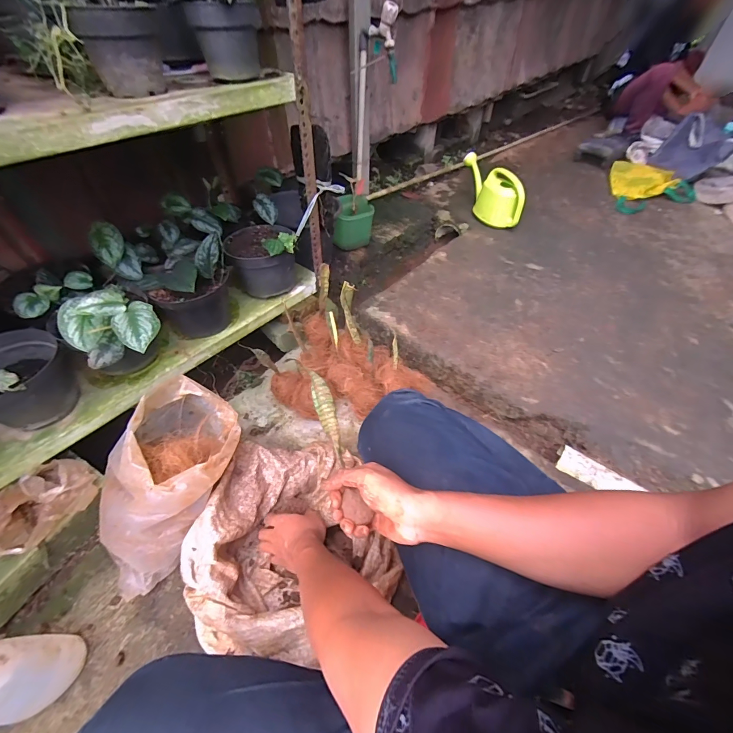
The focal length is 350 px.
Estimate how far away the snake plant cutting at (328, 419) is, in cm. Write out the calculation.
Edges: (311, 370), (343, 466)
Real size ≈ 13.4 cm
Size in pixels = √((343 − 311)² + (466 − 370)²) = 101 px
Distance = focal length × real size ÷ size in pixels = 350 × 13.4 ÷ 101 = 46.4 cm
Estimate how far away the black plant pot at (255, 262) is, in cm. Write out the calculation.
Edges: (260, 224), (260, 298)
Real size ≈ 19.5 cm
Size in pixels = 298 − 224 = 74 px
Distance = focal length × real size ÷ size in pixels = 350 × 19.5 ÷ 74 = 92.2 cm
